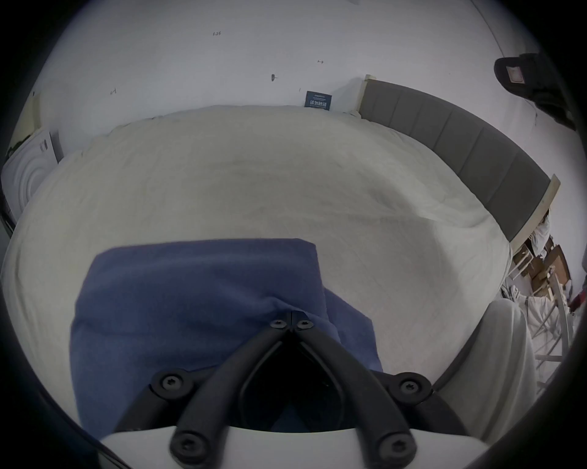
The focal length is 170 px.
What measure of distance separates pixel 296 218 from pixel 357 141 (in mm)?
406

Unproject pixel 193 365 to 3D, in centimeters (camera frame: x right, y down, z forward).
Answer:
(-7.0, 9.2, 8.7)

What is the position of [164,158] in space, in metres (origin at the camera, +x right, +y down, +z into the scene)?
(-0.250, -0.150, 0.253)

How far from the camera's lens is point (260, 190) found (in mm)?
222

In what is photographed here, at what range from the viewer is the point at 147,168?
22.7cm

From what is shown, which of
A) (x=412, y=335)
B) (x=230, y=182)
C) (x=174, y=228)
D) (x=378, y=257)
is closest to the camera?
(x=412, y=335)

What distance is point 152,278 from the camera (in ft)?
0.377

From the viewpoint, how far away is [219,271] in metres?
0.132

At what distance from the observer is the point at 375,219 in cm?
22.4

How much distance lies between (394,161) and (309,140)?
0.777 feet

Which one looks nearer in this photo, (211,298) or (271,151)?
(211,298)

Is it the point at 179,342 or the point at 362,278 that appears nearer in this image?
the point at 179,342

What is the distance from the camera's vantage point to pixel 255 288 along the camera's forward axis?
130 millimetres

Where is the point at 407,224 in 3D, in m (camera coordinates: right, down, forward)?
(0.173, -0.016, 0.230)

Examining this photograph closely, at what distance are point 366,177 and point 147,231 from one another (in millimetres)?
353

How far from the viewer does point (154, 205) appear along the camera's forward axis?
0.578ft

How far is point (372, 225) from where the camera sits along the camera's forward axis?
8.48 inches

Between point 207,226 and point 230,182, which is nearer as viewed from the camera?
point 207,226

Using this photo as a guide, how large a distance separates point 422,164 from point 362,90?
0.823m

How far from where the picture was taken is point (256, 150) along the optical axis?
300 millimetres

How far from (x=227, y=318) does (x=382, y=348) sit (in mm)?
134

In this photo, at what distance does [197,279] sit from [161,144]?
38.3cm

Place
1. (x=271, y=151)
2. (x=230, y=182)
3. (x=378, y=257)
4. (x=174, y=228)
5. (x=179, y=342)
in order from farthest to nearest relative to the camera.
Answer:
1. (x=271, y=151)
2. (x=230, y=182)
3. (x=378, y=257)
4. (x=174, y=228)
5. (x=179, y=342)
